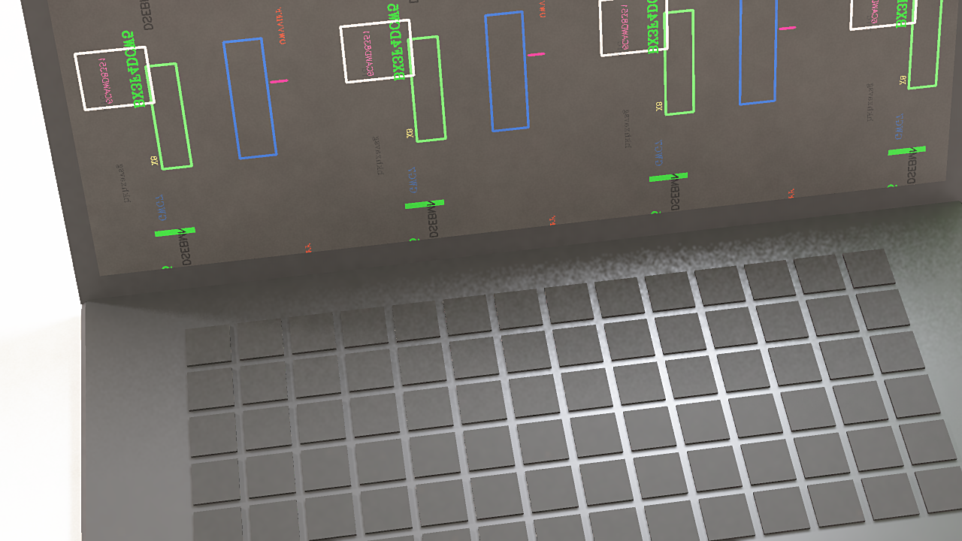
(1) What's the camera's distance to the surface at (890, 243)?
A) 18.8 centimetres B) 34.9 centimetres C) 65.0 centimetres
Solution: C
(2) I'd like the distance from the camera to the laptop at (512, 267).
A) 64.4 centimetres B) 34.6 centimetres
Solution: A
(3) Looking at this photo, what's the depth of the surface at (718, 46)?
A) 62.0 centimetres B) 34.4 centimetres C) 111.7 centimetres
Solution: A
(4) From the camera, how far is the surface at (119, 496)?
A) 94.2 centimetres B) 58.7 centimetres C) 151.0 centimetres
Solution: B
